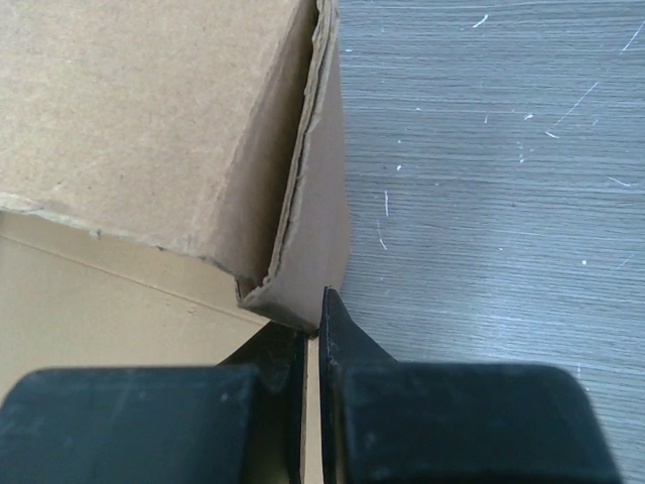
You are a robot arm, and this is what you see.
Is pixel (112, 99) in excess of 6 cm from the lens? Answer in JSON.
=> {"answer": true}
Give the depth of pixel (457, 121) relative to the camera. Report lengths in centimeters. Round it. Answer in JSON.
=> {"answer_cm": 25}
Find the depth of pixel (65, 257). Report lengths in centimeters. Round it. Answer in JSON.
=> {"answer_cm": 28}
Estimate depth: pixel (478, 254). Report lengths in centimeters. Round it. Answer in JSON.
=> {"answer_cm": 24}
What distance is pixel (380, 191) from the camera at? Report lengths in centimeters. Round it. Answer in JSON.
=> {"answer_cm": 26}
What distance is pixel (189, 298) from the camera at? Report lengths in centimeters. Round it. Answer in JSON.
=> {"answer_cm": 26}
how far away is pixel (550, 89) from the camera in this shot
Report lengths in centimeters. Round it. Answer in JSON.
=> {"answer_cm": 25}
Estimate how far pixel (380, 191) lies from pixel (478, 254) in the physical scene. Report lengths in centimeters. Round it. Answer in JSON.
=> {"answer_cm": 7}
